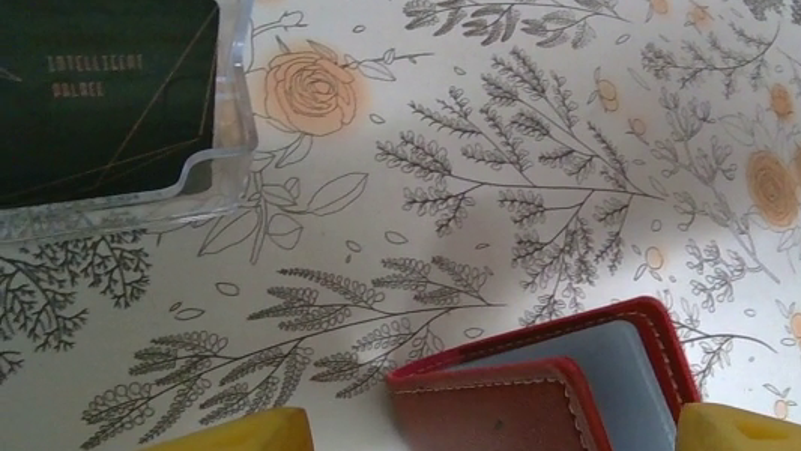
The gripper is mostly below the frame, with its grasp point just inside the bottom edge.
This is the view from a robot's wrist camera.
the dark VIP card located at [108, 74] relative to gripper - Left 7 cm, then up 5 cm, then forward 4 cm.
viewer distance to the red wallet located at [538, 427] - 11 cm.
